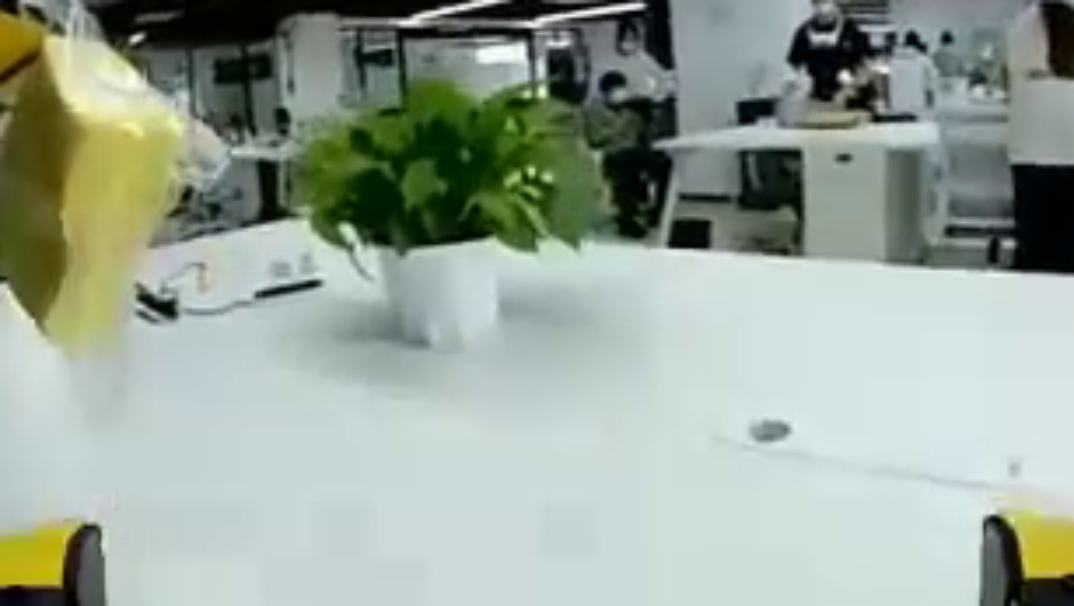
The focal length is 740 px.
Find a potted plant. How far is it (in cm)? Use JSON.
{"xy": [442, 176], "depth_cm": 81.7}
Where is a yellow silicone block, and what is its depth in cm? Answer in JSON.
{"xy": [92, 148], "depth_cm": 18.6}
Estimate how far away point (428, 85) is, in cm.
82.5
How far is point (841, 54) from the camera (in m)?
4.050
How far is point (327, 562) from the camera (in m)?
0.448
